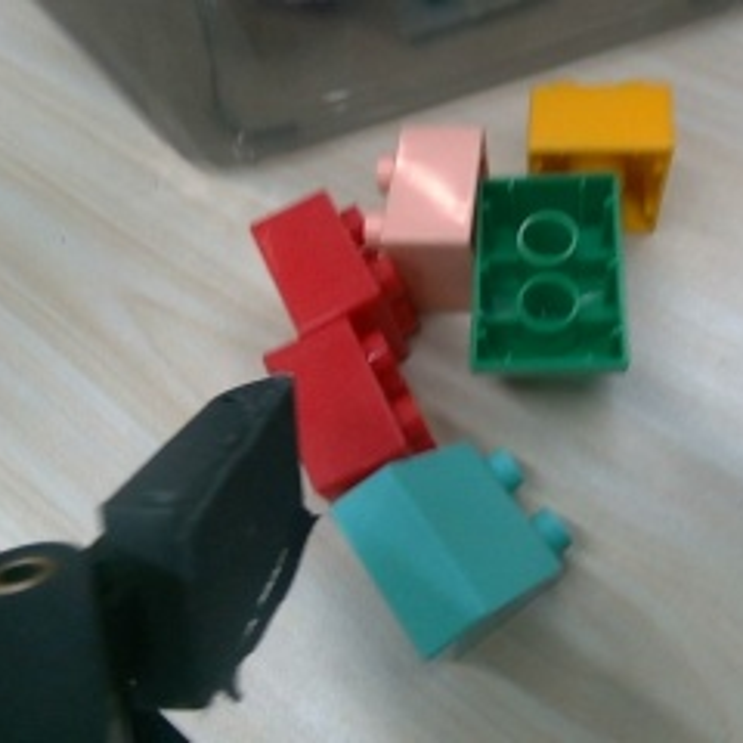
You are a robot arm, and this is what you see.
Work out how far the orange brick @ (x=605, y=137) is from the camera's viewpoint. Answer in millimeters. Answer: 148 mm
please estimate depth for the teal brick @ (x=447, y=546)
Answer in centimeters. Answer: 11.4 cm
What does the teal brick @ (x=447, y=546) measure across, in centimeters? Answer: 3.0 cm
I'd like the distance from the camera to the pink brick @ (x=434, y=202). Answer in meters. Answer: 0.146 m
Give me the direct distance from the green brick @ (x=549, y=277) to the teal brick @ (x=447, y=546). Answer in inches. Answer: 2.4 in
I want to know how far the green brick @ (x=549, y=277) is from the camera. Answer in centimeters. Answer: 14.5 cm
